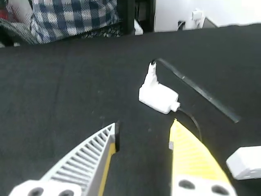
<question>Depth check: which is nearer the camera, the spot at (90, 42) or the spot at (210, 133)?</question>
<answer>The spot at (210, 133) is closest.</answer>
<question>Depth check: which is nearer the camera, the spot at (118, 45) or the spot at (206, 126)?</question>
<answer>The spot at (206, 126) is closest.</answer>
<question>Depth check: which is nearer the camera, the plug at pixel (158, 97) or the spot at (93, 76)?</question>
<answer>The plug at pixel (158, 97) is closest.</answer>
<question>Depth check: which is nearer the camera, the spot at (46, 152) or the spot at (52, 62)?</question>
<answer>The spot at (46, 152) is closest.</answer>
